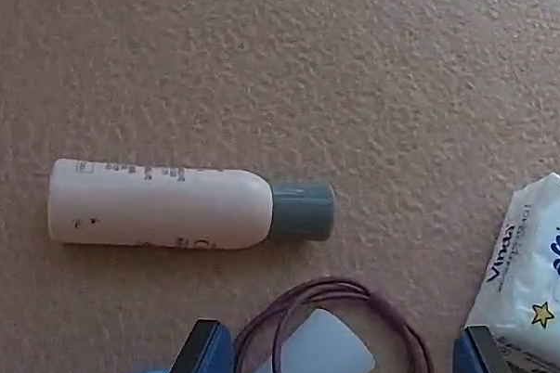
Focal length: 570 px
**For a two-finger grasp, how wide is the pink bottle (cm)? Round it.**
2 centimeters

